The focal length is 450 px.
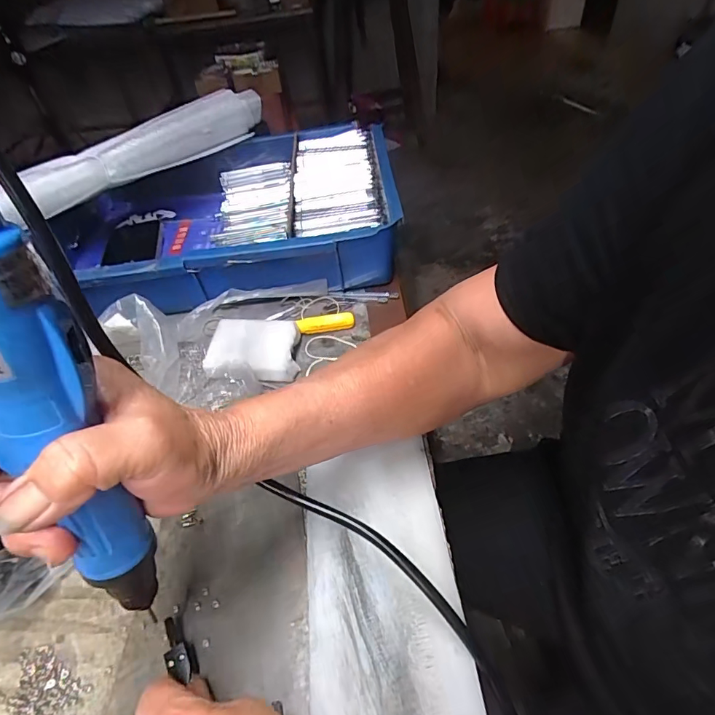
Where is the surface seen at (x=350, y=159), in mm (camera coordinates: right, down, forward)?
(-9, -246, 560)

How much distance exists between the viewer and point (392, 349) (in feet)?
0.913

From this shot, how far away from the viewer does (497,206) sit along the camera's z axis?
5.293ft

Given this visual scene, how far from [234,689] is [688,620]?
0.789 ft

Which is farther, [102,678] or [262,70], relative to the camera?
[262,70]

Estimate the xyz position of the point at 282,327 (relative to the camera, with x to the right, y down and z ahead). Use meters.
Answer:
(-0.071, -0.029, 0.433)

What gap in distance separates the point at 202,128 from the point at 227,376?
13.59 inches

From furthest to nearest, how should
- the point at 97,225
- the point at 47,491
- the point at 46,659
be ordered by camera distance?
the point at 97,225 > the point at 46,659 > the point at 47,491

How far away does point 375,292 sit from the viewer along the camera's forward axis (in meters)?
0.486

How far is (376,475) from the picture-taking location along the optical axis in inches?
13.31

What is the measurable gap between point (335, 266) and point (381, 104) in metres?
1.723

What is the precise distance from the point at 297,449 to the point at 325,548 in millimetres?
99

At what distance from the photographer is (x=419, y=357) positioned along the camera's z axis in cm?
27.6

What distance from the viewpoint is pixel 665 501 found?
0.200 m

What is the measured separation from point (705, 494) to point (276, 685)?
247 mm

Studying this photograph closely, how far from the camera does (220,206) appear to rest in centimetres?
62.2

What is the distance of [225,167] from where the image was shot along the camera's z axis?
0.614 metres

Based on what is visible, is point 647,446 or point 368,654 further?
point 368,654

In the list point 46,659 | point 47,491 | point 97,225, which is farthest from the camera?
point 97,225

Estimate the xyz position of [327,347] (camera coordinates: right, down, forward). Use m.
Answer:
(-0.030, -0.010, 0.446)

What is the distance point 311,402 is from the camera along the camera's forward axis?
0.810ft

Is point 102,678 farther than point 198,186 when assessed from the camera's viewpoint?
No
